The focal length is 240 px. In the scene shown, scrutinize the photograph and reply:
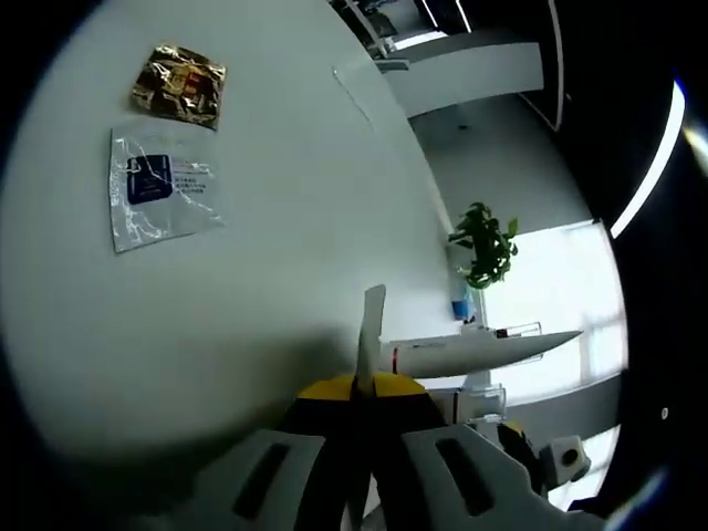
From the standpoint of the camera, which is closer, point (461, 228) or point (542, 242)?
point (461, 228)

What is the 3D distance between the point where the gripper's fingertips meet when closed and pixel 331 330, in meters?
0.08

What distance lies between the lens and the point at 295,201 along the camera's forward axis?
0.623 ft

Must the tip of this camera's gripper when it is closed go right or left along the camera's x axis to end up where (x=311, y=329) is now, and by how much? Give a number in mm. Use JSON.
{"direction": "left", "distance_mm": 34}

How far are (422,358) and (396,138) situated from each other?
2.120 feet

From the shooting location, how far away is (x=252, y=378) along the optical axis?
0.12 meters

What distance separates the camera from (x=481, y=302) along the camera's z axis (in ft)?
7.16

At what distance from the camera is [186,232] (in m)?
0.10

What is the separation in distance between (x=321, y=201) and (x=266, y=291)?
115 mm

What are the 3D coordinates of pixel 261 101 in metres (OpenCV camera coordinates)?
(-0.090, -0.152, 0.164)

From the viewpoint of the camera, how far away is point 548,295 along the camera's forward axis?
1814 millimetres

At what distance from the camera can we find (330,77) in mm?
303

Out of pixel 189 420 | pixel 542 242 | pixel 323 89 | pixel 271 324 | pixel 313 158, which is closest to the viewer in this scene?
pixel 189 420

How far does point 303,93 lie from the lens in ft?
0.74

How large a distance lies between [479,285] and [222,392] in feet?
3.60

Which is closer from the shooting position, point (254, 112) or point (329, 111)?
point (254, 112)

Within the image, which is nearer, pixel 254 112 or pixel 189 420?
pixel 189 420

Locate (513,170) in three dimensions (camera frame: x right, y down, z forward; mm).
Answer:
(1950, -1188, 2288)

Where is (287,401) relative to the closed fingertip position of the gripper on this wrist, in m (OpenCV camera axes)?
(-0.047, 0.043, 0.013)

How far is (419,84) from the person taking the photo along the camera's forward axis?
81.64 inches

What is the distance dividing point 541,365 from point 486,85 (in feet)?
10.54

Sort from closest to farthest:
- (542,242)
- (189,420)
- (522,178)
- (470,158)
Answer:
(189,420)
(542,242)
(522,178)
(470,158)

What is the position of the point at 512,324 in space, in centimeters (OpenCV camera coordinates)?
(156.9, 60.1, 195.2)

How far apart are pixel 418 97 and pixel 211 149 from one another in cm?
301.9

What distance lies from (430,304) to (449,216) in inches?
91.25

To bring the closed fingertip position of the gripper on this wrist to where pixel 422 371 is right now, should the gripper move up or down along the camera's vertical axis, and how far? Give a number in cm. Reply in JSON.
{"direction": "down", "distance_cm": 3.0}

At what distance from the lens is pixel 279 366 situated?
14.0 centimetres
